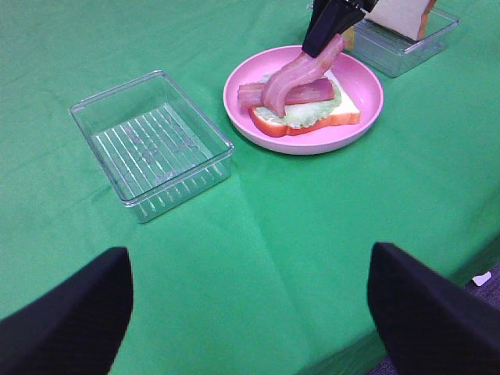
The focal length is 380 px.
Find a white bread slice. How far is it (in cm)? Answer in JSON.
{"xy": [306, 117], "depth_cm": 49.0}
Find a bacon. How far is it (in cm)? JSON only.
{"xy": [306, 68], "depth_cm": 46.4}
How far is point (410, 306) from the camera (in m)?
0.095
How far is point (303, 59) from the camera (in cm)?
46.4
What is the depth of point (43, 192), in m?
0.465
